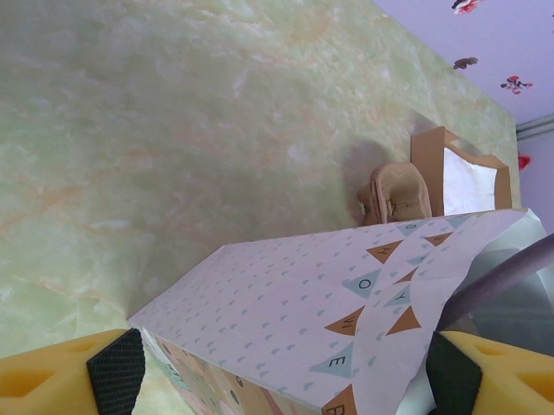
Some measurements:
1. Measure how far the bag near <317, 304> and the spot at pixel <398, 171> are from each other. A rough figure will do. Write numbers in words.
three hundred forty-seven millimetres
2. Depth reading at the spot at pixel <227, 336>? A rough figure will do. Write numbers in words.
one hundred seventy-nine millimetres
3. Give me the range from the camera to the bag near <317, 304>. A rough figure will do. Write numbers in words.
one hundred fifty-eight millimetres
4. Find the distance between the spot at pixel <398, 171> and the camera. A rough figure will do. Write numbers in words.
four hundred sixty-five millimetres
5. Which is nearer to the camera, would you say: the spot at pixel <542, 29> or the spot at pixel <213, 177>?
the spot at pixel <213, 177>
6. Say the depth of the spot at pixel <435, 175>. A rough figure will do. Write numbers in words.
five hundred nineteen millimetres
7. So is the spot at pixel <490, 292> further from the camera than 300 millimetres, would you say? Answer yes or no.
no
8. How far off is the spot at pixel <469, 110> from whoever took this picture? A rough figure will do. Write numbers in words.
seven hundred nineteen millimetres
